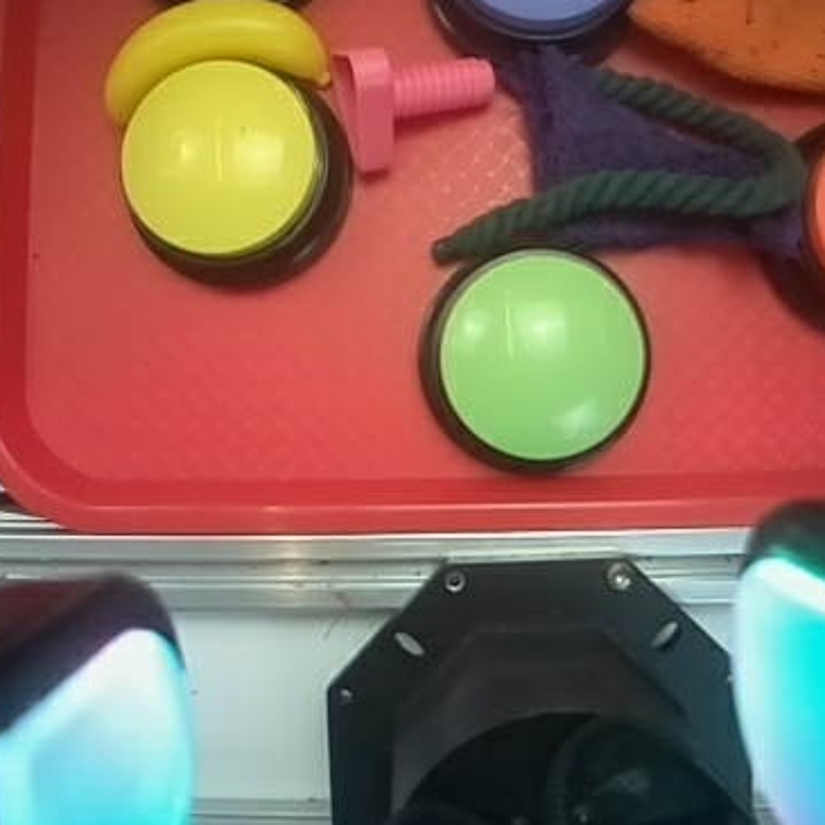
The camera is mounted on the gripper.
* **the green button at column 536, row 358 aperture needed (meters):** 0.08
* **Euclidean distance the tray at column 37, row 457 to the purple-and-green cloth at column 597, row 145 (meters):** 0.26
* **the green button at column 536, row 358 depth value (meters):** 0.26
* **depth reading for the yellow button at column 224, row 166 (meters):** 0.27
